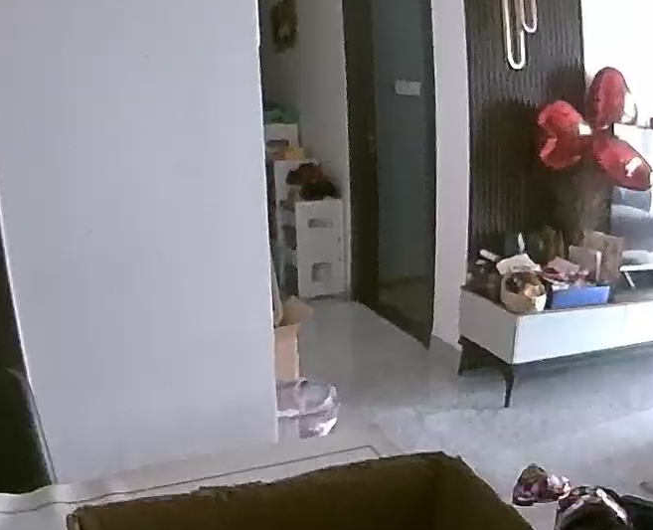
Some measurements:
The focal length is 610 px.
1. Along the viewing direction, how far away is the spot at pixel [613, 62]? Roughly is fine.
2.7 m, roughly.
2. Camera distance of the spot at pixel [384, 55]? Roughly is fine.
Its depth is about 3.3 m.
3. Between the spot at pixel [384, 55] and the spot at pixel [613, 62], what's the distance? Roughly is fine.
Roughly 1.2 m.
4. What distance separates the spot at pixel [277, 323] from the camera? Roughly is fine.
The depth is 1.9 m.
5. Ranking the spot at pixel [635, 386] and the spot at pixel [109, 1] by distance from the camera, which comes out farther?
The spot at pixel [635, 386] lies farther out.
6. What depth does the camera see the spot at pixel [154, 395] at? Roughly is fine.
Maybe 1.4 m.
7. Is the spot at pixel [387, 380] more distant from the camera than 6 m? (yes/no)
no
